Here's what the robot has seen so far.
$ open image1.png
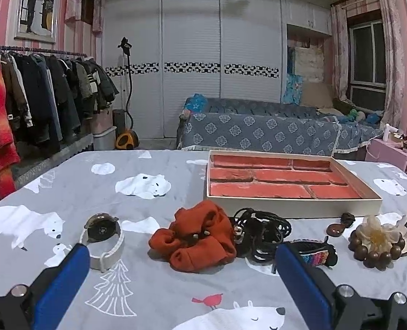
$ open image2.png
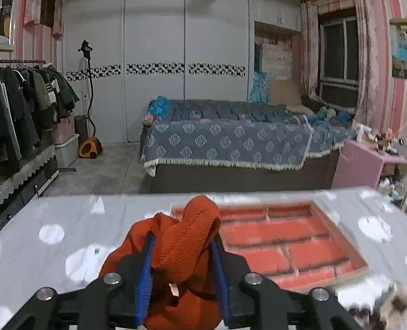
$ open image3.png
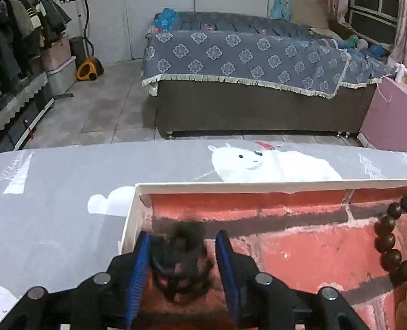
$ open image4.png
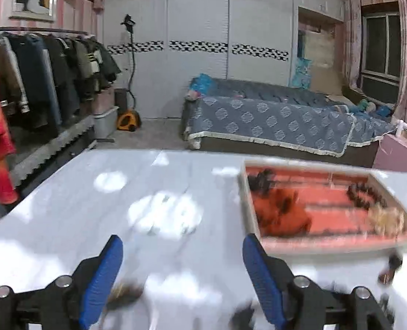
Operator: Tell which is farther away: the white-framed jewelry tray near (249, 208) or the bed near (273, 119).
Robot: The bed.
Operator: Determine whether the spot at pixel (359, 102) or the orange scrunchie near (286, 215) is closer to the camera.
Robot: The orange scrunchie near (286, 215).
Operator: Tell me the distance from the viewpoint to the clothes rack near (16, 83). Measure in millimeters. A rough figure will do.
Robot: 859 millimetres.
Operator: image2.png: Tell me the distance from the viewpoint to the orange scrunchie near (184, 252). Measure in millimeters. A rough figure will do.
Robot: 94 millimetres.
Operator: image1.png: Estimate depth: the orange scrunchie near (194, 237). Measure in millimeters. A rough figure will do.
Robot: 239 millimetres.
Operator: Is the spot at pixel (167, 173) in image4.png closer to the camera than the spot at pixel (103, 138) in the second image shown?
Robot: Yes.
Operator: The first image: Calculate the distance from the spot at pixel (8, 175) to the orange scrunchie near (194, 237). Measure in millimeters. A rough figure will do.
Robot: 1316 millimetres.
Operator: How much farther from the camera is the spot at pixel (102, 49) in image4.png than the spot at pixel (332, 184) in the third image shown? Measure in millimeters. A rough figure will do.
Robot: 1835 millimetres.
